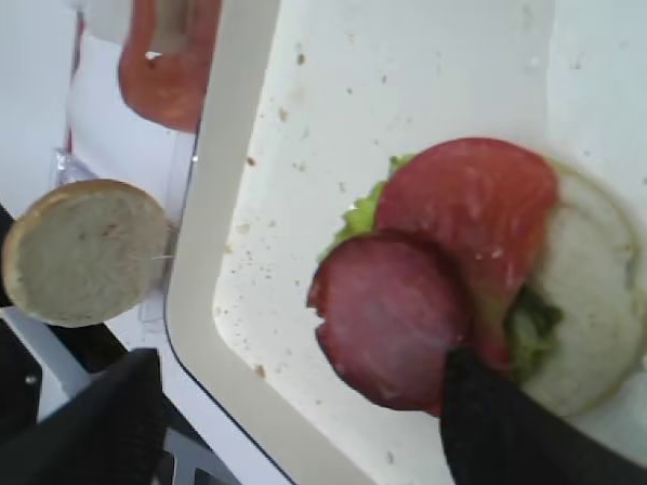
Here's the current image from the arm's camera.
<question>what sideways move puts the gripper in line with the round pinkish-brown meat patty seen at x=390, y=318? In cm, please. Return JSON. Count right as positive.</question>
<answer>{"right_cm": 2.7}</answer>
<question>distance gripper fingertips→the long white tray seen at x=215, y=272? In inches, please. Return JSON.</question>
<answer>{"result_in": 6.4}</answer>
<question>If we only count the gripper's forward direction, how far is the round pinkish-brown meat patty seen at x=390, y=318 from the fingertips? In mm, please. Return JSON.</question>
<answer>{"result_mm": 41}</answer>
